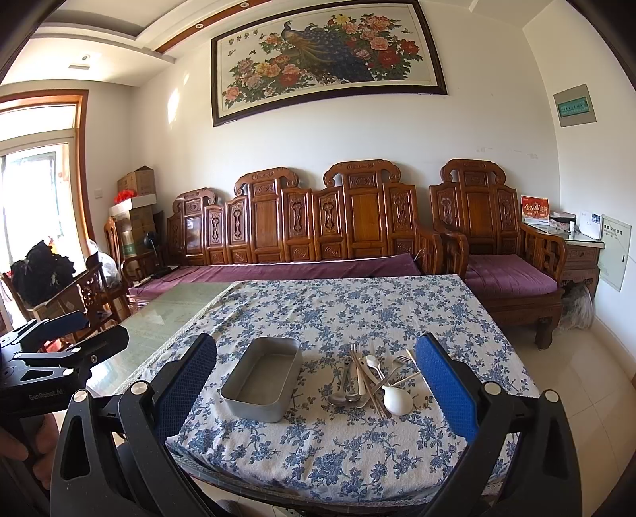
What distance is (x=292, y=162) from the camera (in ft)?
5.44

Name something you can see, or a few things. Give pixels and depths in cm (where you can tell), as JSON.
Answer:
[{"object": "glass-topped table", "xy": [174, 310]}, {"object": "empty grey metal tin", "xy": [262, 377], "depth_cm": 50.8}, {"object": "white spoon", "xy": [398, 399], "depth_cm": 38.2}, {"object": "blue-flowered tablecloth", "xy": [357, 310], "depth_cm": 75.4}]

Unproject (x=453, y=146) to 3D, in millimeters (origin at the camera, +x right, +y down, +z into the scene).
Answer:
(955, -845, 1357)

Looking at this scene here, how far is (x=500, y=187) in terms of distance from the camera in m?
1.29

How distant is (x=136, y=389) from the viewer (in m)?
0.06

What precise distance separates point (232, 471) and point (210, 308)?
2.176ft

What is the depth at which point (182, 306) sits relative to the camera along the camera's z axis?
915 mm

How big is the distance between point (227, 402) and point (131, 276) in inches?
71.60

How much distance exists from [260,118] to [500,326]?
2060 mm

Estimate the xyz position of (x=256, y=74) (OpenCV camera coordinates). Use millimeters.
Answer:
(-475, -1529, 1442)

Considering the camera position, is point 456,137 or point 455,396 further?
point 456,137

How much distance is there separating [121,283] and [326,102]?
215.3cm

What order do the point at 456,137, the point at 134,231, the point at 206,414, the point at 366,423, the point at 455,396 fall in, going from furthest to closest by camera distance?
the point at 134,231
the point at 456,137
the point at 206,414
the point at 366,423
the point at 455,396

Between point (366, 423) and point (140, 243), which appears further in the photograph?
point (140, 243)

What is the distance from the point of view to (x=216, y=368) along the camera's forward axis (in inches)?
21.52

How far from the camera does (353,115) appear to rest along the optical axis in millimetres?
1451

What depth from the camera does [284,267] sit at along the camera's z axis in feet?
5.28

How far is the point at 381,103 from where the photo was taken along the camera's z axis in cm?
137.8
